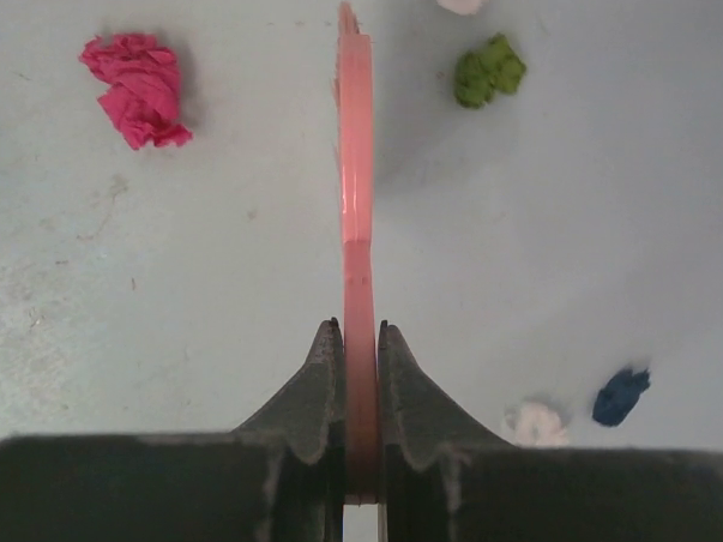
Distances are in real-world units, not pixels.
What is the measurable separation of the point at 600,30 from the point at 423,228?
16.4 cm

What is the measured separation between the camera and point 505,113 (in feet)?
1.052

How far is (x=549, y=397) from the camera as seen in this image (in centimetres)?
43.9

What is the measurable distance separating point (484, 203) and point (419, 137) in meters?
0.068

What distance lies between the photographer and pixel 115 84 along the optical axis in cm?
24.5

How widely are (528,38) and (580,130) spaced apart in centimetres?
7.4

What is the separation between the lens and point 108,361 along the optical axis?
0.307 m

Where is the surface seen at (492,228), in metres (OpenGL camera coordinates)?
(0.089, 0.029, -0.352)

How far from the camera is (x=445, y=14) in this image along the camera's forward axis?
28.6 cm

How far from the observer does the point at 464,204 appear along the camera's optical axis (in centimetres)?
33.8

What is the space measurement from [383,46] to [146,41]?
120 mm

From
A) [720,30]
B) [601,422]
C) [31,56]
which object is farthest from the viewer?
[601,422]

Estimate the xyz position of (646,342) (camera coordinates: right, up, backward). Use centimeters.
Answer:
(25.3, -6.3, -45.0)

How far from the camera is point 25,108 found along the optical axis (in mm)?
244

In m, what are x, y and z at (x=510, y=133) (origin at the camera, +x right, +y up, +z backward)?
(0.095, 0.087, -0.327)

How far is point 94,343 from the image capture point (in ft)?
0.982

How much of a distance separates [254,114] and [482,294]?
0.656 feet

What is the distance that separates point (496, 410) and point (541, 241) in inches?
5.84

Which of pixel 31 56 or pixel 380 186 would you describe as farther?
pixel 380 186

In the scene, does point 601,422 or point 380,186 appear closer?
point 380,186

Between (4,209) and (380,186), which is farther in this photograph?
(380,186)

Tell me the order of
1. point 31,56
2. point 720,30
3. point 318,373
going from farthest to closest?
point 720,30 → point 31,56 → point 318,373

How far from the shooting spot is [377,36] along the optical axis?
0.916 feet
